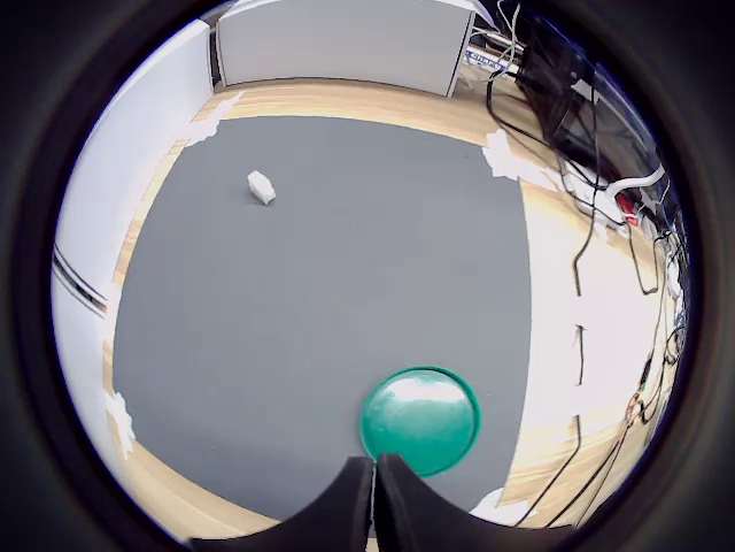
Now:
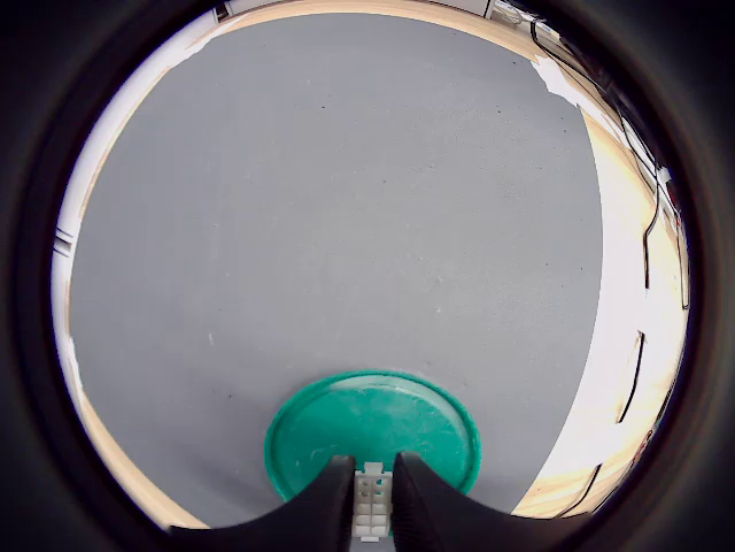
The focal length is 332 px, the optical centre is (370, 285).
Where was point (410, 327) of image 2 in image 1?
[425, 344]
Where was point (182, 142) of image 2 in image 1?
[252, 240]
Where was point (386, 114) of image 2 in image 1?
[394, 229]
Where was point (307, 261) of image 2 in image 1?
[368, 319]
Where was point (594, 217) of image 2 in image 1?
[524, 265]
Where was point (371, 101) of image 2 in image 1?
[384, 220]
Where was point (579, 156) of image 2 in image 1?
[514, 226]
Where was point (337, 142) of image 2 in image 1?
[370, 250]
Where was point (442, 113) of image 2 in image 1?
[425, 223]
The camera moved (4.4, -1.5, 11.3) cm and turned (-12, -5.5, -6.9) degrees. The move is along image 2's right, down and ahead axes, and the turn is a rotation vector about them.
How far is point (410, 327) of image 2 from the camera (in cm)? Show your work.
Match in image 1: (425, 344)
Lens distortion: small
Without the rotation = (425, 344) rotated by (12, 5.5, 6.9) degrees = (454, 283)
Shift in x = 454 - 410 = 44 px
Pixels from centre = 454 - 370 = 84 px
Depth = (focal length · move right - pixels from centre · move ahead) / shift = (332 · 4.4 - 84 · 11.3) / 44 = (1460.8 - 949.2) / 44 = 511.6 / 44 = 11.6 cm
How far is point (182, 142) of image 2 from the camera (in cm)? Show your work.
Match in image 1: (252, 240)
Lens distortion: too large to triangulate
Estimated depth ≈ 13.2 cm
